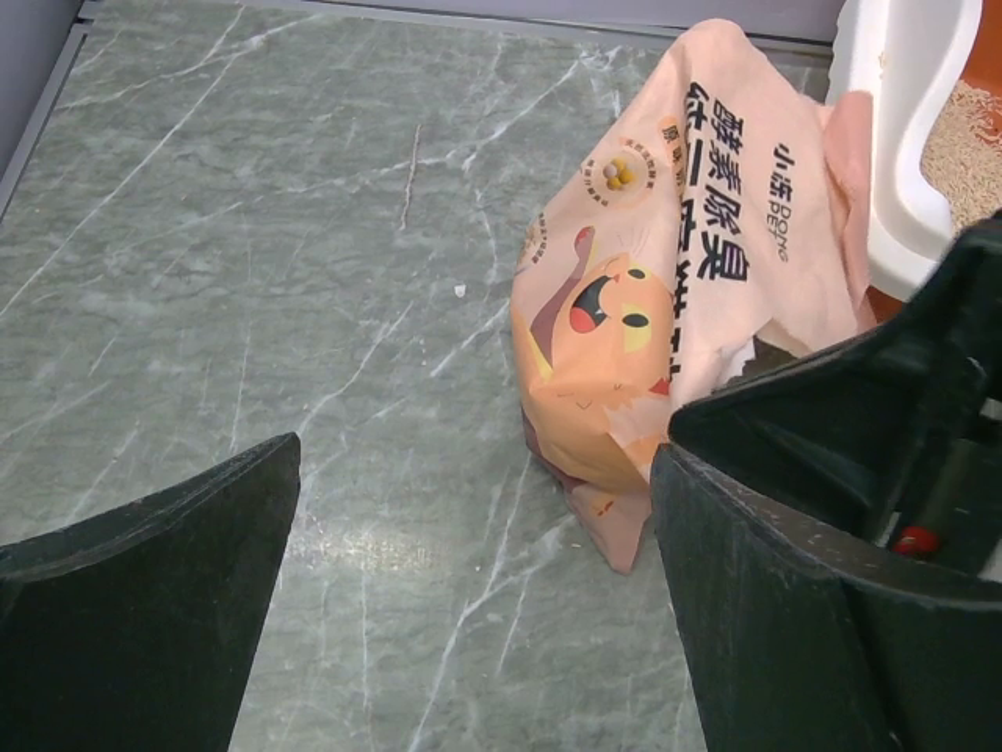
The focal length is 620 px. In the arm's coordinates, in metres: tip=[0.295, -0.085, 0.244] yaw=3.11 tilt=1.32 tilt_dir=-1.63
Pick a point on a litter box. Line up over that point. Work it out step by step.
Litter box: pixel (902, 50)
Going straight down, the gripper lands at: (443, 578)
Offset right in the picture ~ 0.272 m
Offset up in the picture ~ 0.313 m
Picture right, in the arm's axes = (cos(yaw), sin(yaw)) = (cos(3.11), sin(3.11)) = (-1.000, 0.032)
Picture up, in the arm's axes = (-sin(yaw), cos(yaw)) = (-0.032, -1.000)
Move = offset right * picture right + offset up * picture up = 0.272 * (-1.000, 0.032) + 0.313 * (-0.032, -1.000) = (-0.282, -0.304) m
Target = tip + move = (0.295, -0.085) + (-0.282, -0.304) = (0.013, -0.389) m
Length of the move = sqrt((-0.282)**2 + (-0.304)**2) = 0.415 m
Lined up to begin with (within 0.02 m)? 0.415 >= 0.02, so no
